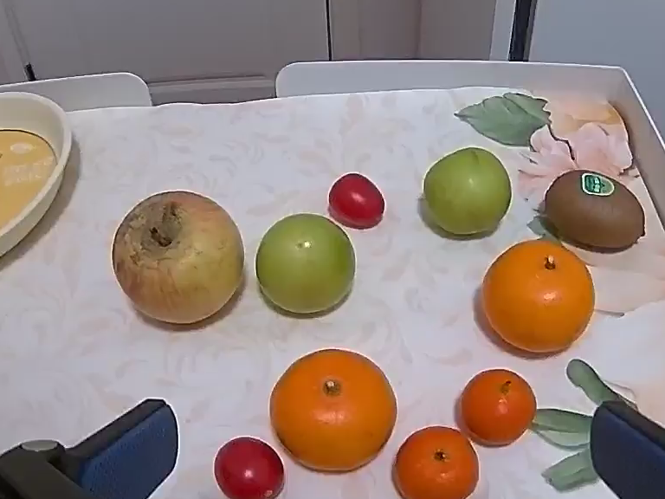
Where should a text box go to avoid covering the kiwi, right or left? Left.
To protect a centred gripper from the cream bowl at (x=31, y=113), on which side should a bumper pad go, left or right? Left.
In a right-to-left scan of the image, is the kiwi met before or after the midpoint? Before.
